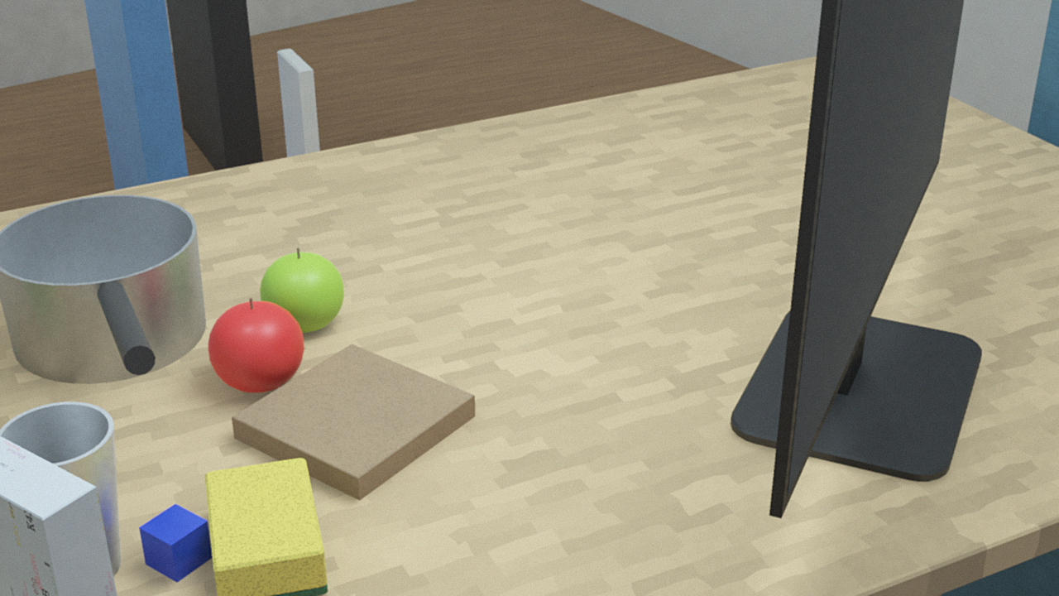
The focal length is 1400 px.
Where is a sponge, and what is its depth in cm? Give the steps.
Pixel: (265, 531)
Edges: (211, 537), (318, 525)
Size in the image = sqrt((318 - 211)**2 + (537 - 525)**2) = 108 px
Actual size ~ 7.1 cm
Depth = focal length * actual size / size in the image = 1400 * 7.1 / 108 = 92.0 cm
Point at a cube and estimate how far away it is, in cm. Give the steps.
Pixel: (175, 542)
Edges: (146, 563), (207, 522)
Size in the image = sqrt((207 - 146)**2 + (563 - 522)**2) = 73 px
Actual size ~ 5.2 cm
Depth = focal length * actual size / size in the image = 1400 * 5.2 / 73 = 99.7 cm
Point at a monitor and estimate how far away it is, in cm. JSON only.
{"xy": [854, 257], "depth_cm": 93.7}
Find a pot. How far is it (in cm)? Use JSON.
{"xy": [96, 251], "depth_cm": 127.9}
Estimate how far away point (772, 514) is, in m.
0.87
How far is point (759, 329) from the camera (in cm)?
123.8
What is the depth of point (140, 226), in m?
1.27
